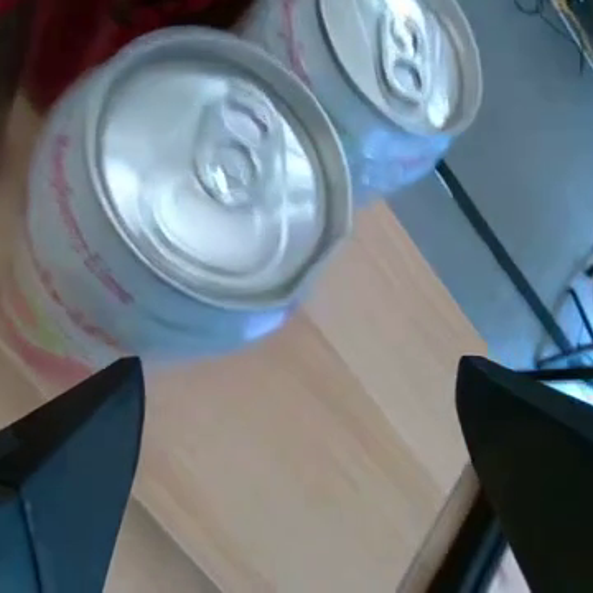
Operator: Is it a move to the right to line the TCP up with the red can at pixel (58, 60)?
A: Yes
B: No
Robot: B
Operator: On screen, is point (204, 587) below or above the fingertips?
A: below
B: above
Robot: A
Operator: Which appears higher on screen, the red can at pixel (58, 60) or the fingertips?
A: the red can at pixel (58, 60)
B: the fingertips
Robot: A
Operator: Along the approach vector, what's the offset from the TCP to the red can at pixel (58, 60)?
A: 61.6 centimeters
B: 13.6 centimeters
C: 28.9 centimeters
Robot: B
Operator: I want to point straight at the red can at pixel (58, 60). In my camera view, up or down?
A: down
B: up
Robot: B
